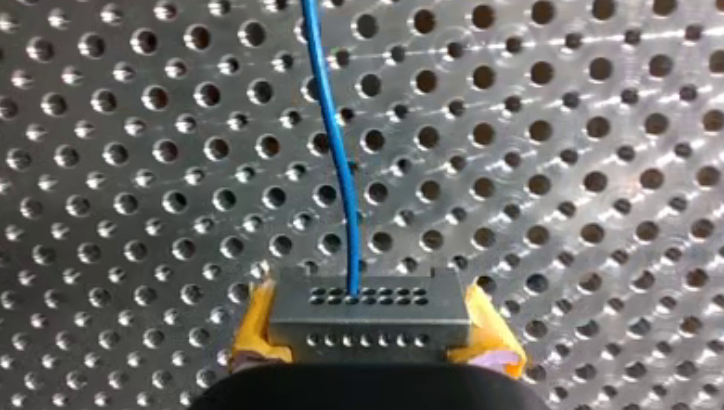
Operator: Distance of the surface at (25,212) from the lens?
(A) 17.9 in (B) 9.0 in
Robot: B
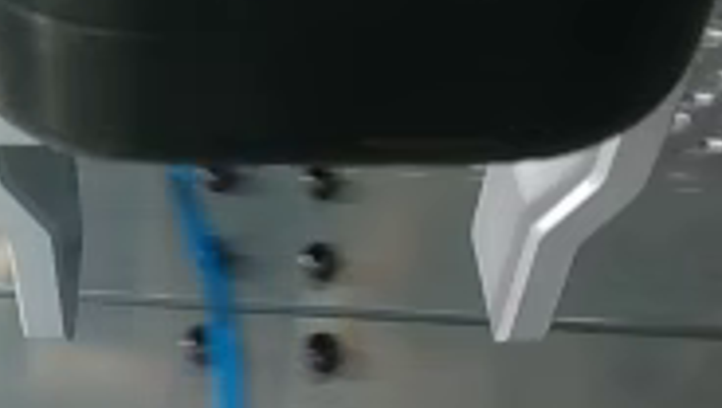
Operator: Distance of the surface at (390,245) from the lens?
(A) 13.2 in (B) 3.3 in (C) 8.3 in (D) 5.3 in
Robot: A
